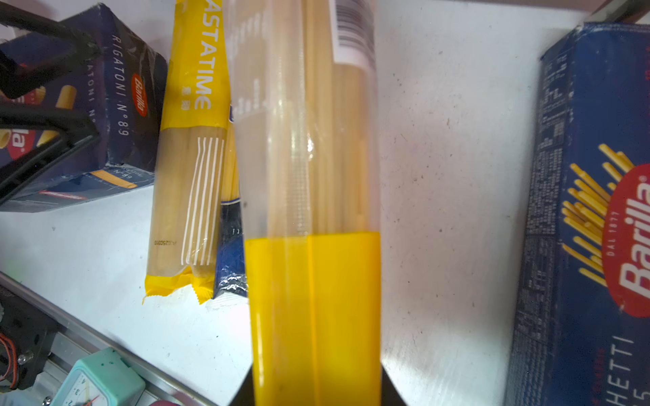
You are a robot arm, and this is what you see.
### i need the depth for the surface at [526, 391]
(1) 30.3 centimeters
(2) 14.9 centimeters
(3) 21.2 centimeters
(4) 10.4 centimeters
2

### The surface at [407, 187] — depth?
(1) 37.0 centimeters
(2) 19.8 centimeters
2

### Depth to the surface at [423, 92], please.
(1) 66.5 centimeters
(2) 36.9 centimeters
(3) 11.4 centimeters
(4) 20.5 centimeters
4

